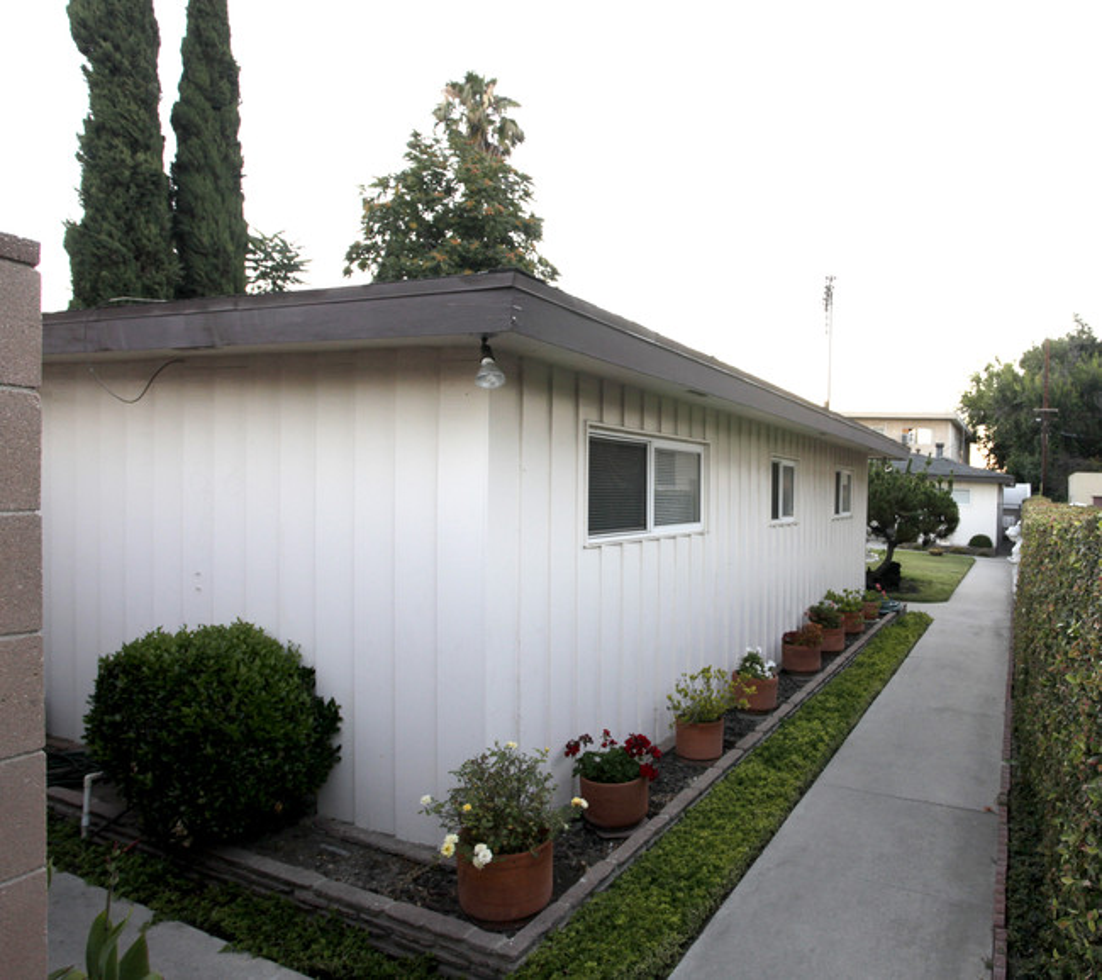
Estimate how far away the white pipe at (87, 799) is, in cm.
413.3
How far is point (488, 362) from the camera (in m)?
3.422
